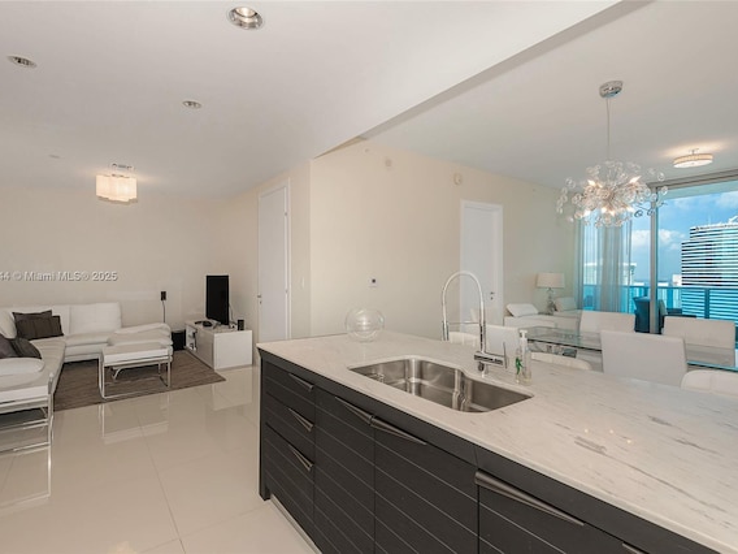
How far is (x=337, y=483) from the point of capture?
1.62 metres

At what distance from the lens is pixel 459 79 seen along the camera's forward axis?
7.36 feet

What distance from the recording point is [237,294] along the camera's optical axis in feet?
19.7

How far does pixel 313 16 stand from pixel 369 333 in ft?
5.55

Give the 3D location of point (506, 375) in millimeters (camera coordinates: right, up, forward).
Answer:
(596, -427, 1651)

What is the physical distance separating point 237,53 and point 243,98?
1.75 ft

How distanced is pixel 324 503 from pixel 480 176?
4759 millimetres

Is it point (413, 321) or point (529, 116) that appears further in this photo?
point (413, 321)

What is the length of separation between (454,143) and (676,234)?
13.9 ft

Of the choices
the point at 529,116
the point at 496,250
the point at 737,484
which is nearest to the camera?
the point at 737,484

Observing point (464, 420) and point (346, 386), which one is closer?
point (464, 420)

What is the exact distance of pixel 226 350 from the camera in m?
5.13

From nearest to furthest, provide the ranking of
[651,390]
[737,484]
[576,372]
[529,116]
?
[737,484] < [651,390] < [576,372] < [529,116]

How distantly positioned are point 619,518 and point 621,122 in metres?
3.88

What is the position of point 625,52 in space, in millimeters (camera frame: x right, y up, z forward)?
(1622, 1419, 2405)

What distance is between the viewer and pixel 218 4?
66.2 inches

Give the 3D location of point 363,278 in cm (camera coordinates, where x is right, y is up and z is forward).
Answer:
(-7, -2, 423)

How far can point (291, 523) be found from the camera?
2032mm

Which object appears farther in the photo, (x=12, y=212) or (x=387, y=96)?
(x=12, y=212)

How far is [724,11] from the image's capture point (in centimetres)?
203

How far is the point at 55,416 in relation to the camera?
3.48 meters

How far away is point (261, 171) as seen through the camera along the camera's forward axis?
446cm

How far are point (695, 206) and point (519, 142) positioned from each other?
366cm
